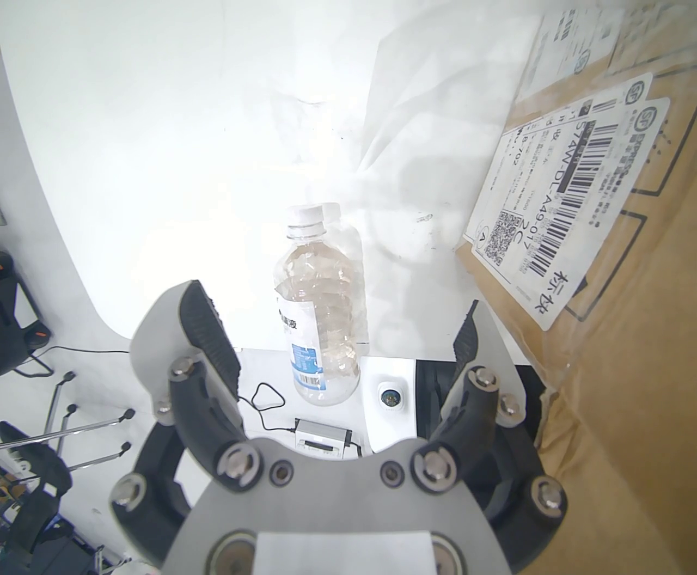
Tell me how wide the bottle at (313, 276) is. Give it in m. Leave out the unit.
Answer: 0.066
Estimate the distance from the camera to the white shipping label at (298, 318). Give it in m. Leave out the unit.
Answer: 0.208
Looking at this photo, what's the depth of the bottle at (313, 276) in m? Leave out the unit.
Answer: 0.217
